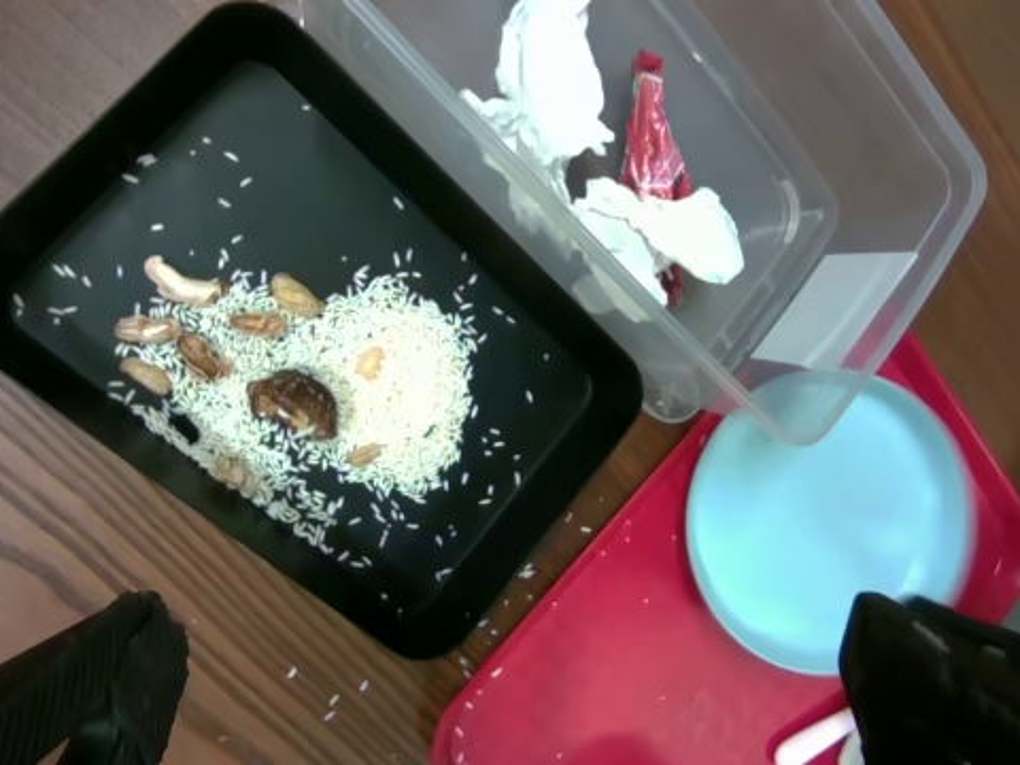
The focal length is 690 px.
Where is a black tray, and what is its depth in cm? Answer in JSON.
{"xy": [245, 88], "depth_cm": 32.1}
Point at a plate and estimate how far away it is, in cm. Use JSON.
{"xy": [831, 519], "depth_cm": 45.6}
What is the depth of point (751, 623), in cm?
43.6
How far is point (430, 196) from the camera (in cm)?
34.2
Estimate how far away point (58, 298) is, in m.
0.30
